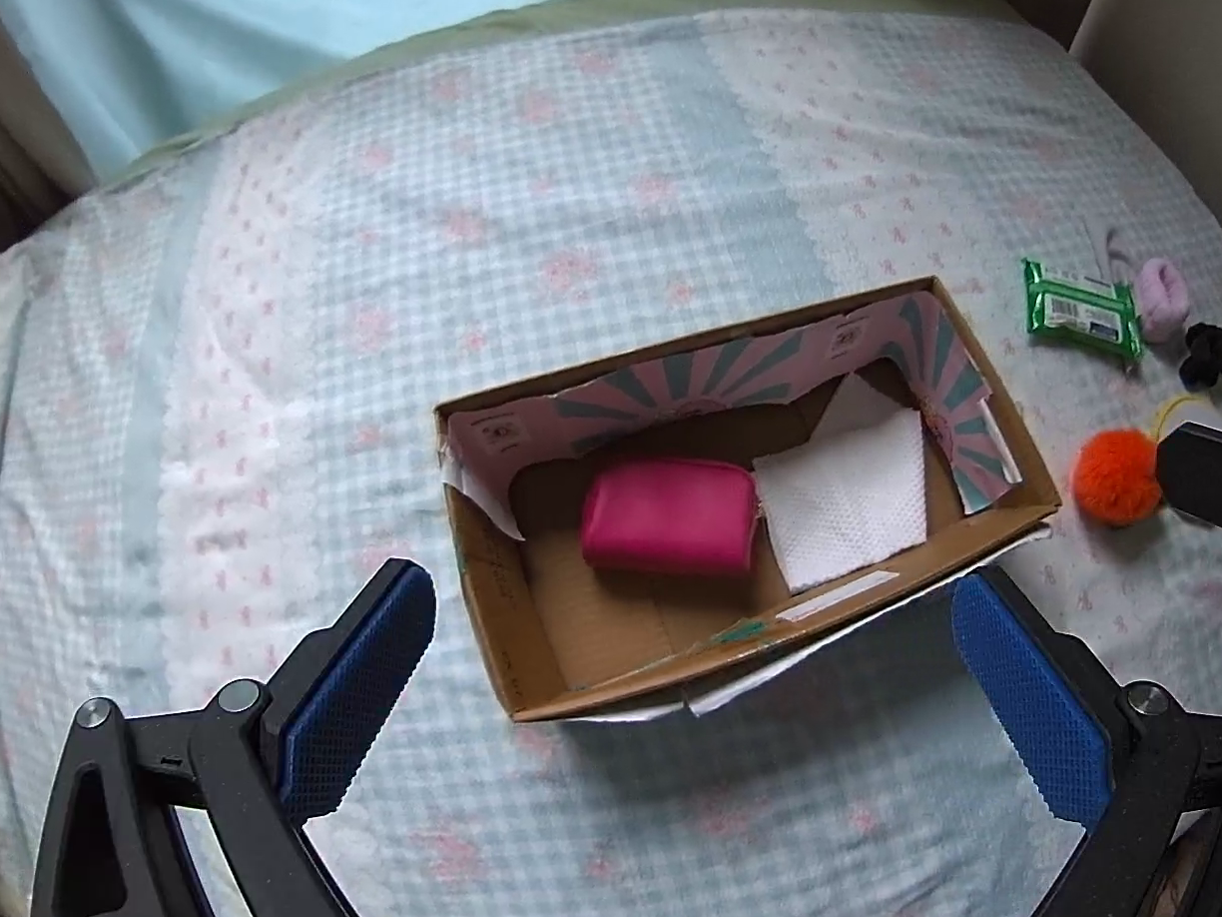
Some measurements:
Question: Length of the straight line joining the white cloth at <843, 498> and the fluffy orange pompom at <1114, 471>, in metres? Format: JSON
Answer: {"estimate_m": 0.200}

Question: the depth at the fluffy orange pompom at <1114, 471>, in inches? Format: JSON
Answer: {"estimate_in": 14.0}

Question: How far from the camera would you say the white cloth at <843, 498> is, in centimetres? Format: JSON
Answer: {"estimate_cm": 38.4}

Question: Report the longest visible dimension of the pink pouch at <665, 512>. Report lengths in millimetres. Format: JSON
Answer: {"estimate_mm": 101}

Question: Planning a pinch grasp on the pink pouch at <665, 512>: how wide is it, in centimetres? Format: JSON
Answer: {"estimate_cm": 7.0}

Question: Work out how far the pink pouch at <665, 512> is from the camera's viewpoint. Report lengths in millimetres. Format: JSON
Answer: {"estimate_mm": 350}

